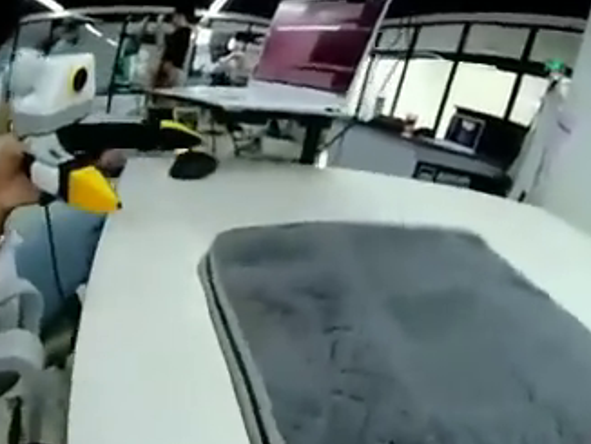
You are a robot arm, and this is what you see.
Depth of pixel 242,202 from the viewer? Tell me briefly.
Measured from the camera, pixel 242,202 is 19.5 in away.
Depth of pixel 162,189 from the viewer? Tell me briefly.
Measured from the camera, pixel 162,189 is 19.9 in away.
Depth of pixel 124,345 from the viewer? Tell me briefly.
Measured from the camera, pixel 124,345 is 8.2 in away.
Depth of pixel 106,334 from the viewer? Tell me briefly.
Measured from the camera, pixel 106,334 is 8.5 in away.
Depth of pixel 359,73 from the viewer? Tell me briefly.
Measured from the camera, pixel 359,73 is 25.6 in away.
